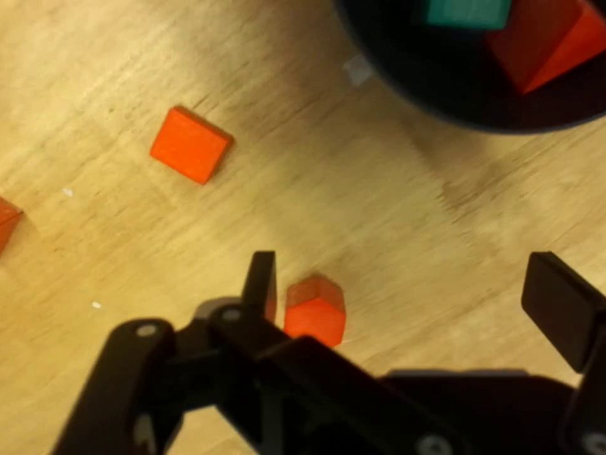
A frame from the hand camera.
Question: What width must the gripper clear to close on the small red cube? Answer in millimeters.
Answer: 35 mm

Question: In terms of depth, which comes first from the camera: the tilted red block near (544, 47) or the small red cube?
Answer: the tilted red block

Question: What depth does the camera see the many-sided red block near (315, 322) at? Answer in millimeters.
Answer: 263 mm

